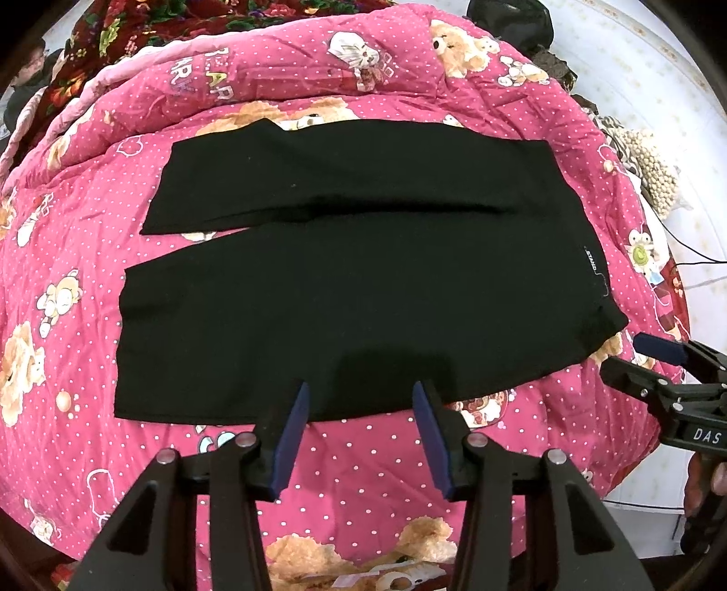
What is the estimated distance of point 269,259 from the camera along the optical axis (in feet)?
0.793

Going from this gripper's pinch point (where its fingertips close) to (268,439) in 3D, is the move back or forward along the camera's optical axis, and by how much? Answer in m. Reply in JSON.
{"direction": "back", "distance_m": 0.054}

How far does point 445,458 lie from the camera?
73mm

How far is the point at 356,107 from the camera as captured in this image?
0.349 m

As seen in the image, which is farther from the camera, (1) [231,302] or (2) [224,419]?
(1) [231,302]

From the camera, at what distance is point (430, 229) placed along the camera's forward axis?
0.271m

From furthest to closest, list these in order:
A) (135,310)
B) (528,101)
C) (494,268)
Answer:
1. (528,101)
2. (494,268)
3. (135,310)

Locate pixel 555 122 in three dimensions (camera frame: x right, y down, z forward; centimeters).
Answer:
(33.5, -32.2, 30.4)

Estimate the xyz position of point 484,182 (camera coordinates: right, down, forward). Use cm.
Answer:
(15.8, -16.2, 30.2)

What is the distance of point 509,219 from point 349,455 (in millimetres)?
307

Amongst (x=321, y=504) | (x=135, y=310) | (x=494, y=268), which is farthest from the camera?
(x=494, y=268)

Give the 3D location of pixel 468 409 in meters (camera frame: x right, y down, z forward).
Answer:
(0.097, 0.087, 0.226)

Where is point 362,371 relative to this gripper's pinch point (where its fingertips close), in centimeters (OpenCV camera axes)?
(0.3, 1.3, 9.0)

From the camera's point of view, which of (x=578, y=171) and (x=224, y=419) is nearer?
(x=224, y=419)

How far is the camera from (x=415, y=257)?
10.18 inches

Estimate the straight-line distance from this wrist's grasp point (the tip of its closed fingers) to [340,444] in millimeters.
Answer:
100

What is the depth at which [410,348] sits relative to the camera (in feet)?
0.754

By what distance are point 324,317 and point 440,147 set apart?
0.904 feet

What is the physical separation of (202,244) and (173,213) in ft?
0.223

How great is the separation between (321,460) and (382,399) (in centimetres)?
7.0

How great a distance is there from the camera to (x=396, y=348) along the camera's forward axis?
0.229 m

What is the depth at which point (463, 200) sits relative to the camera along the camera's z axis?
0.279 meters

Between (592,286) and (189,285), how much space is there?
0.472 meters

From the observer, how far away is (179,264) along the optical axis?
23.1cm

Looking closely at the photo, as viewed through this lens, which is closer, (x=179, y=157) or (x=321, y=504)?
(x=321, y=504)

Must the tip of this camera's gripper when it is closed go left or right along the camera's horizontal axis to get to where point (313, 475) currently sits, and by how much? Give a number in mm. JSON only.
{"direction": "left", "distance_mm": 36}

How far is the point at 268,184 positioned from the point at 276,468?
0.910 ft
